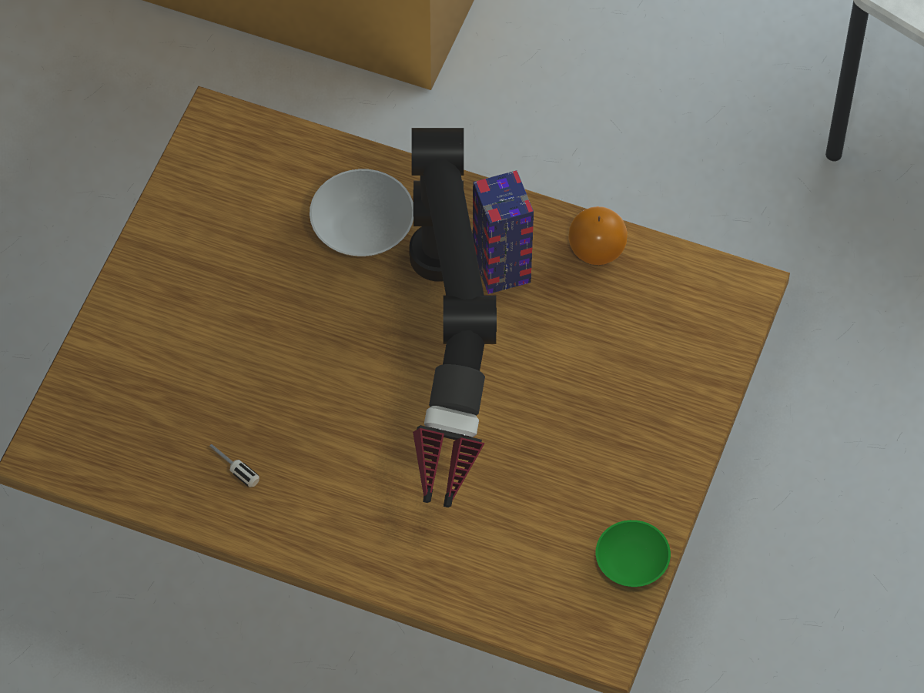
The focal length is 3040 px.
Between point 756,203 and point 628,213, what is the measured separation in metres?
0.219

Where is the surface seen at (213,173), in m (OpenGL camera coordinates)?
(-0.364, 0.253, -4.448)

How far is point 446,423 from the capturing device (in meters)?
3.953

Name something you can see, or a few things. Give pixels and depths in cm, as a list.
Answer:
- screwdriver (239, 470): 416.8 cm
- bowl (362, 212): 440.8 cm

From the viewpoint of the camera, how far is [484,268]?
4.312 metres

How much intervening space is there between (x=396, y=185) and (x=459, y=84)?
0.936 m

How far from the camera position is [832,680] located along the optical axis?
470.7 centimetres

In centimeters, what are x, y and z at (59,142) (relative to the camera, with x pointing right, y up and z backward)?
(-69.3, 35.1, -523.2)

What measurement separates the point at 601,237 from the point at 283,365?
48.5 centimetres

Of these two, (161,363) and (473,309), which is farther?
(161,363)

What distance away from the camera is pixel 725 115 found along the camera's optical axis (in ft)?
17.275

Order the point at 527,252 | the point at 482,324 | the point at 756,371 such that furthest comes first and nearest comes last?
the point at 756,371
the point at 527,252
the point at 482,324

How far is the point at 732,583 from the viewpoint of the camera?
4794 millimetres

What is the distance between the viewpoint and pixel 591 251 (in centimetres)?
431.3

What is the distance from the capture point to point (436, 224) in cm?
403.1

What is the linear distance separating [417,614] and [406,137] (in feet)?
4.488

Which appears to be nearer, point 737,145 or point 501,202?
point 501,202

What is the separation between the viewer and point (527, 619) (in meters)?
4.073
